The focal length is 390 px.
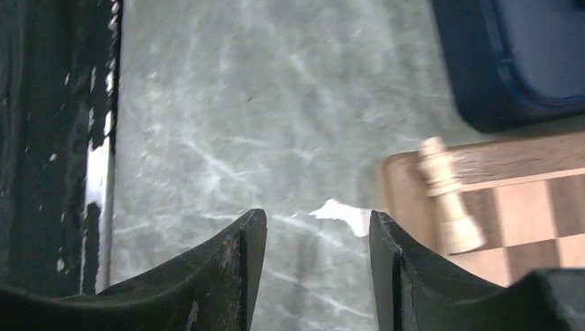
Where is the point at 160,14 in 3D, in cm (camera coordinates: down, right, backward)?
(-8.2, -7.1, -21.9)

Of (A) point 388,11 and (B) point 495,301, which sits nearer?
(B) point 495,301

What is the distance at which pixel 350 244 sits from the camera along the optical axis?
20.8cm

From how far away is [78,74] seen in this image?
8.37 inches

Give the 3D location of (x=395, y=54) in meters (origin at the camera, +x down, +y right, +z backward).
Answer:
(-0.064, 0.060, -0.221)

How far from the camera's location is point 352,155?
21.4 cm

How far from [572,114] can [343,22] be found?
0.14 meters

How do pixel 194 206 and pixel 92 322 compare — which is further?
pixel 194 206

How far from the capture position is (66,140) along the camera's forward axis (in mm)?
209

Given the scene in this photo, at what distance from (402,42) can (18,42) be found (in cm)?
20.4

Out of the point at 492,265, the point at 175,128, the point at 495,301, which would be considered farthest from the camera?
the point at 175,128

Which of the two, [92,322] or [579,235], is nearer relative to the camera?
[92,322]

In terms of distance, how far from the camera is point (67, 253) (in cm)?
20.3

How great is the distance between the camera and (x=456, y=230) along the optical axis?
0.18 m

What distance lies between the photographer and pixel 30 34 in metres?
0.21

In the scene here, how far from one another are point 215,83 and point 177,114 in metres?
0.03

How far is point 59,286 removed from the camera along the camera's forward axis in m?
0.20

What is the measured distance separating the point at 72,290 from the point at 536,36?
0.29m

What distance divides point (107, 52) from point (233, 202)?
0.10 meters

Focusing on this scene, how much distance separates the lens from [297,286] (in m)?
0.20

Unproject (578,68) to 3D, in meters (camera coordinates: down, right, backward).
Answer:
(-0.060, 0.175, -0.220)

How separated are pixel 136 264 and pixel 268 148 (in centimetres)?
9.0

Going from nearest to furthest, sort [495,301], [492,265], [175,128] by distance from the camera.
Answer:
1. [495,301]
2. [492,265]
3. [175,128]
